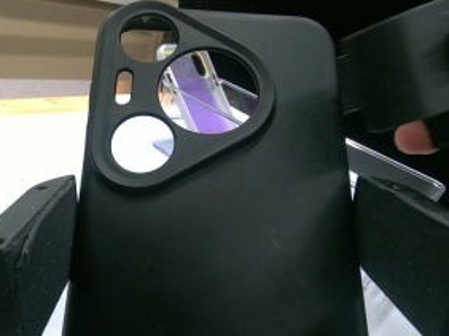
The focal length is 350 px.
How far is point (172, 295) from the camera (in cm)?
8.1
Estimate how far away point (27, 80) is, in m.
1.474
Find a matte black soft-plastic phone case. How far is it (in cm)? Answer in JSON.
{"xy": [214, 290], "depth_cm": 8.2}
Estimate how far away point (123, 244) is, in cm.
8.3
